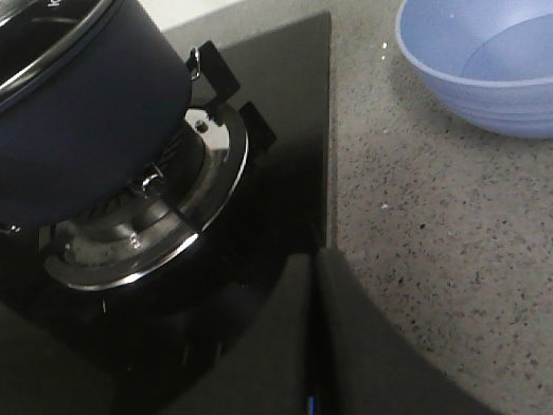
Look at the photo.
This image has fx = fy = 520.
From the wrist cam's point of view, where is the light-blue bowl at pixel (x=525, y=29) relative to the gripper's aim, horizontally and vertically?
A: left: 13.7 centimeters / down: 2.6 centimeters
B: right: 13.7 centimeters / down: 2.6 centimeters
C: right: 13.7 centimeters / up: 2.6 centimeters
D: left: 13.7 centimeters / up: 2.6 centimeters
C
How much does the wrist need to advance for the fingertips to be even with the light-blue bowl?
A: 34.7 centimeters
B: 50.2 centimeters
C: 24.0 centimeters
C
